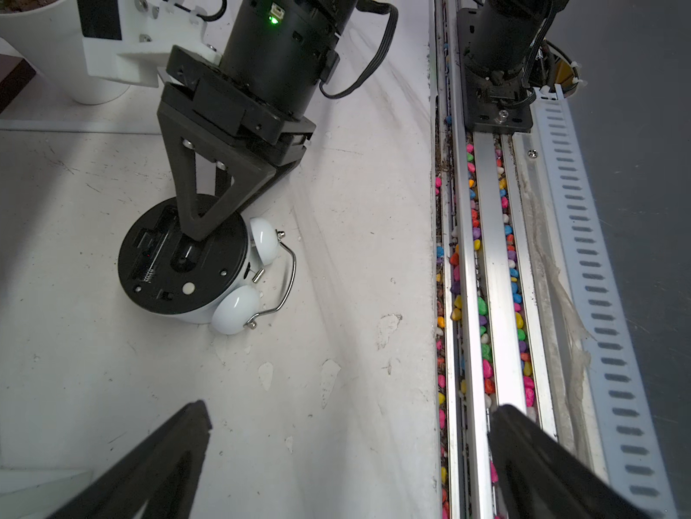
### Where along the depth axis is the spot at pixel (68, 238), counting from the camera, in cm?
Measured from the camera, the spot at pixel (68, 238) is 26.1 cm away.

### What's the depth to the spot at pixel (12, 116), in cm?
Along the camera's viewing axis, the spot at pixel (12, 116) is 31.4 cm out.

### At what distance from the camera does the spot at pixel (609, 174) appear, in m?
The range from the camera to the spot at pixel (609, 174) is 0.290 m.

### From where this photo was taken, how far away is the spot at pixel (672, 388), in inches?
The distance from the camera to the spot at pixel (672, 388) is 8.4 in.

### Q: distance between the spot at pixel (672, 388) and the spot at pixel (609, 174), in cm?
Going straight from the spot at pixel (672, 388) to the spot at pixel (609, 174) covers 19.0 cm.

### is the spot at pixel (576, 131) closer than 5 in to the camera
No.

